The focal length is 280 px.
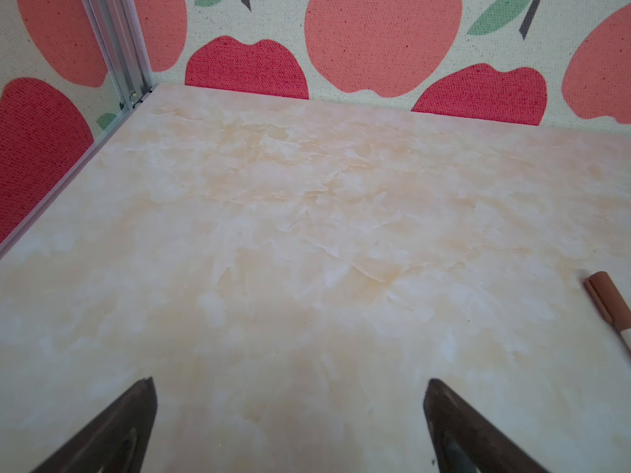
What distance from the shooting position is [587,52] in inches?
14.94

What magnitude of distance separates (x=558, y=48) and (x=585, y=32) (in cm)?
2.5

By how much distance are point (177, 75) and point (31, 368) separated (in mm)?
382

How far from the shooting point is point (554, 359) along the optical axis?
0.192 meters

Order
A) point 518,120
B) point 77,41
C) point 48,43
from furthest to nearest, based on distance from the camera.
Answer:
point 518,120, point 77,41, point 48,43

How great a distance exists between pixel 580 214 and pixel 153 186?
0.400 m

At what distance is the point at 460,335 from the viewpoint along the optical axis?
0.192 meters

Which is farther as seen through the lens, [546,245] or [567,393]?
[546,245]

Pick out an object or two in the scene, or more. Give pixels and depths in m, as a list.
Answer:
- ridged brown cap (611, 307): 0.216 m

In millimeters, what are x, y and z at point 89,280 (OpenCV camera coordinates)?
(-154, 28, 174)

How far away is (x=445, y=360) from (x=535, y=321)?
0.079m

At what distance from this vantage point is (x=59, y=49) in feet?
0.874

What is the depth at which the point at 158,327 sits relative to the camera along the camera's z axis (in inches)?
6.42

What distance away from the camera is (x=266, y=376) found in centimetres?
15.7

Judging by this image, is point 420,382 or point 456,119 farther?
point 456,119

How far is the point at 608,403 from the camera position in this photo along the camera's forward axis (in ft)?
0.589

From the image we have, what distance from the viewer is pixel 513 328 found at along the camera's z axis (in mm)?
201

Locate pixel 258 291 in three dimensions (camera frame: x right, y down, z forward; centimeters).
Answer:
(-4.0, 3.5, 18.9)
